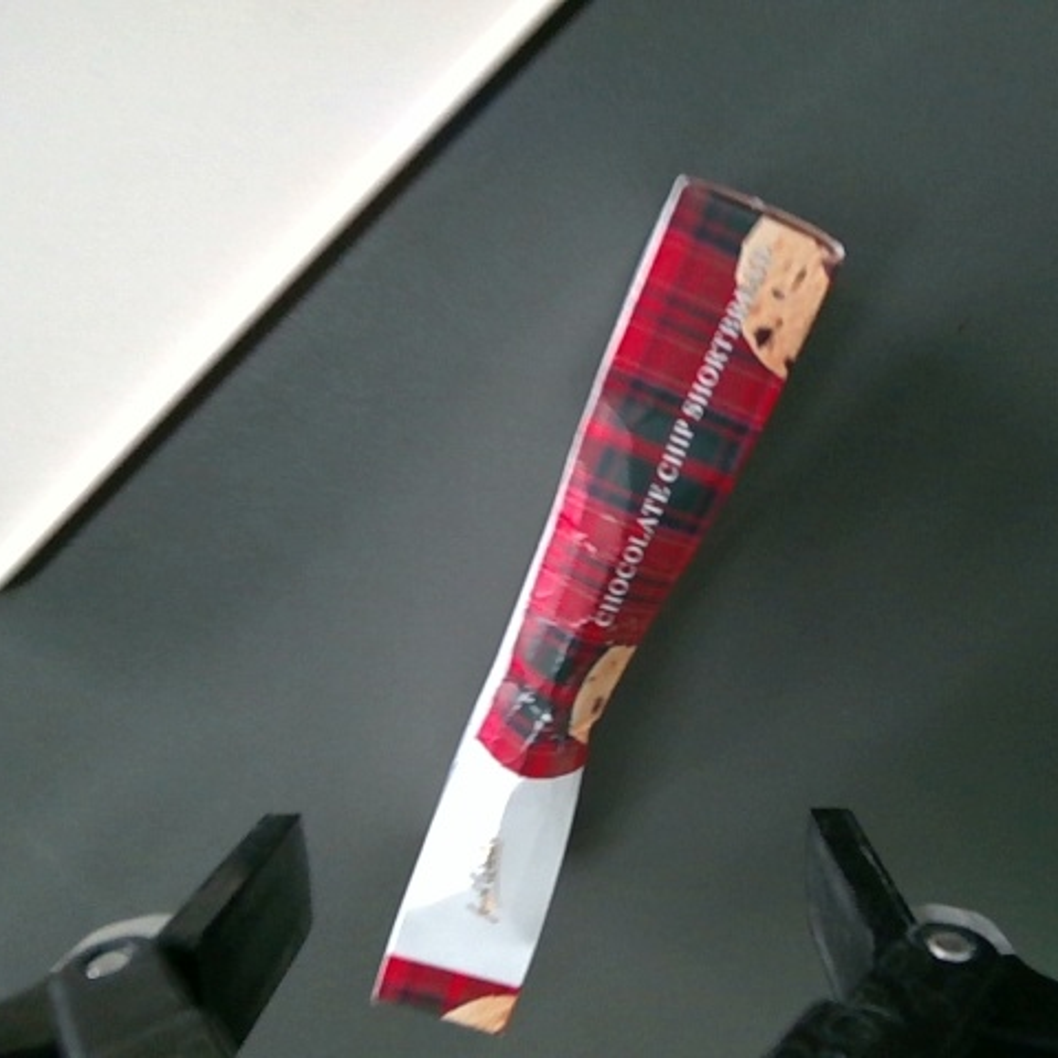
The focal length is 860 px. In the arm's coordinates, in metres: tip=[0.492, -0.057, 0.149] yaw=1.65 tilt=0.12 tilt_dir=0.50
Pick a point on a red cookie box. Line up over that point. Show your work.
Red cookie box: pixel (631, 598)
Going straight down, the gripper lands at: (553, 713)
Offset right in the picture ≈ 0.019 m
Offset up in the picture ≈ 0.028 m
Picture right, in the arm's axes = (cos(yaw), sin(yaw)) = (cos(1.65), sin(1.65)) = (-0.079, 0.997)
Picture up, in the arm's axes = (-sin(yaw), cos(yaw)) = (-0.997, -0.079)
Move = offset right × picture right + offset up × picture up = 0.019 × (-0.079, 0.997) + 0.028 × (-0.997, -0.079) = (-0.029, 0.017) m
Goal = tip + move = (0.492, -0.057) + (-0.029, 0.017) = (0.463, -0.040) m
Distance to move = √((-0.029)² + 0.017²) = 0.034 m
Lined up before the move (within 0.02 m)? 0.034 ≥ 0.02, so no
